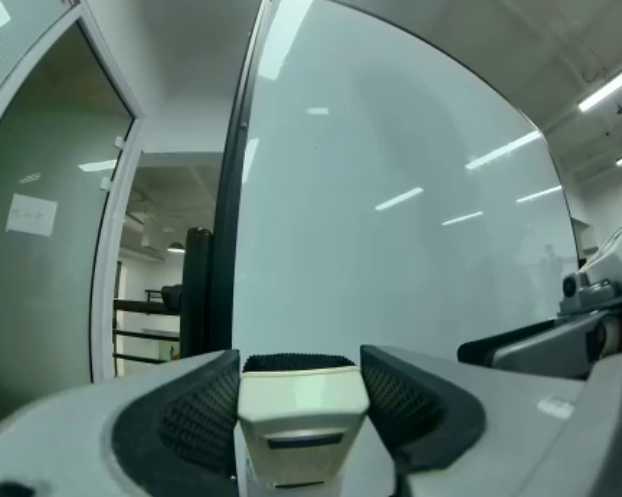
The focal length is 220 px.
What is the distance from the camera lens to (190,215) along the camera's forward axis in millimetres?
3205

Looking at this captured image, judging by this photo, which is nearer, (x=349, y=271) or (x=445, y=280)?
(x=349, y=271)

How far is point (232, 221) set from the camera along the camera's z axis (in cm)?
17.4

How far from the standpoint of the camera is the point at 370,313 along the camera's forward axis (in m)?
0.201

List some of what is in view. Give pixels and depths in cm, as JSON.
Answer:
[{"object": "eraser", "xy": [297, 406], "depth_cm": 6.4}]

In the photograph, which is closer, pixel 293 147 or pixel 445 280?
pixel 293 147

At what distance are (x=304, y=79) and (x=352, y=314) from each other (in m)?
0.279

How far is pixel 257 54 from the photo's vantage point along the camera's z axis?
0.218 metres

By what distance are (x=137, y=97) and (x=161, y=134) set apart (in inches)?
13.75

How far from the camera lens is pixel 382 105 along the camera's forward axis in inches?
10.53

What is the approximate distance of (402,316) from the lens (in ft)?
0.698

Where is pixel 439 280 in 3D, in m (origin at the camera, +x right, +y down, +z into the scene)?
(0.153, 0.037, 0.239)

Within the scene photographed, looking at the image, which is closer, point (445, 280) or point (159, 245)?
point (445, 280)

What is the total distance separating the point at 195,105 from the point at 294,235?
198.3 centimetres

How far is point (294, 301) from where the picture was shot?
18.0cm

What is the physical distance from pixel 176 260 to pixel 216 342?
432.1cm

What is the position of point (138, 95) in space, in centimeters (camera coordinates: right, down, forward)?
(-122.0, -111.8, 109.8)

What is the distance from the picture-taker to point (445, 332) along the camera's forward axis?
0.230m
